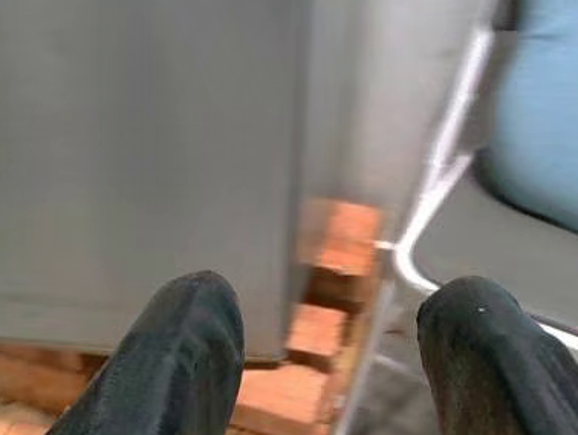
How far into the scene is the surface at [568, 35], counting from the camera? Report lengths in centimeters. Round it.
72 cm
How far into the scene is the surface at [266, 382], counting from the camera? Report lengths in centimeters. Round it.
82 cm
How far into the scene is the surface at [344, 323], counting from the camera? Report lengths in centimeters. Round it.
100 cm
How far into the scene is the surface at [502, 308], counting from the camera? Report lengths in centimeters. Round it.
8 cm
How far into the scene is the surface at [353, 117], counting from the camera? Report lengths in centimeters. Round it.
108 cm
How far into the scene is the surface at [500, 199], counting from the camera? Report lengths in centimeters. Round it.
81 cm
